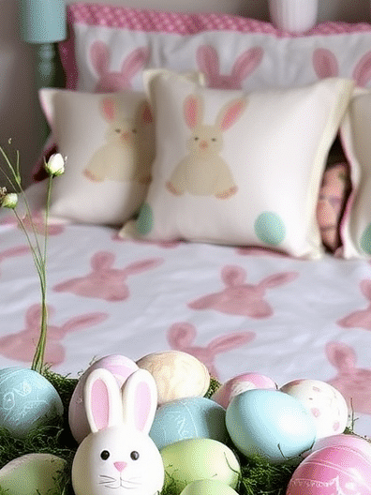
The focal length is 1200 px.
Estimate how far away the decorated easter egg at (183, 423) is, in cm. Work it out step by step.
Edge pixels: (148, 434), (225, 425)
Actual size ≈ 7.6 cm
Apparent size = √((225 − 148)² + (434 − 425)²) = 78 px
Distance from the camera = focal length × actual size ÷ apparent size = 1200 × 7.6 ÷ 78 = 116.9 cm
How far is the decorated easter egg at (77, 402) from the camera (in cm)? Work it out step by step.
Edge pixels: (129, 358), (72, 435)
Actual size ≈ 9.2 cm
Apparent size = √((129 − 72)² + (435 − 358)²) = 96 px
Distance from the camera = focal length × actual size ÷ apparent size = 1200 × 9.2 ÷ 96 = 115.0 cm
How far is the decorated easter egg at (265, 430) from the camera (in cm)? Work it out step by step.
Edge pixels: (225, 425), (315, 425)
Actual size ≈ 8.5 cm
Apparent size = 315 − 225 = 90 px
Distance from the camera = focal length × actual size ÷ apparent size = 1200 × 8.5 ÷ 90 = 113.3 cm
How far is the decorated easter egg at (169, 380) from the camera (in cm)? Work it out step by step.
Edge pixels: (138, 367), (206, 367)
Actual size ≈ 7.1 cm
Apparent size = 206 − 138 = 68 px
Distance from the camera = focal length × actual size ÷ apparent size = 1200 × 7.1 ÷ 68 = 125.3 cm
